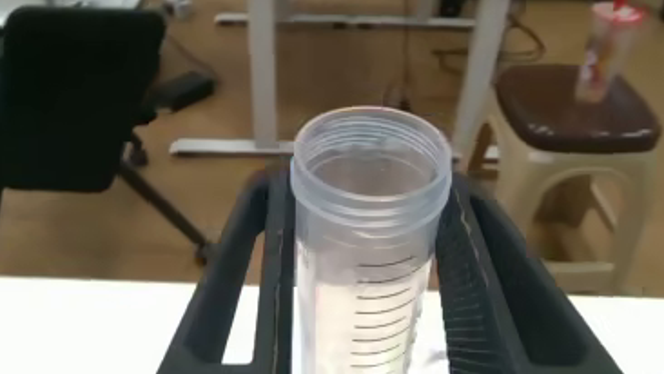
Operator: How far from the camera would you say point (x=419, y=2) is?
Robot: Point (x=419, y=2) sits about 2.52 meters away.
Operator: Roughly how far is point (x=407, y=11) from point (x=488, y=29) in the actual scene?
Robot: They're about 1.20 meters apart.
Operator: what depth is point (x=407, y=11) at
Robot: It's 2.68 meters away.
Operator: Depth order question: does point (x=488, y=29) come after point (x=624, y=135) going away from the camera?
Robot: yes
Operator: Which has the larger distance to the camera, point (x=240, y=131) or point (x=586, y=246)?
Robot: Point (x=240, y=131).
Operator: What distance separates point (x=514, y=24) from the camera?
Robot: Its depth is about 2.61 meters.
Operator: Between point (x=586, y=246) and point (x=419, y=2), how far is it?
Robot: My estimate is 1.37 meters.
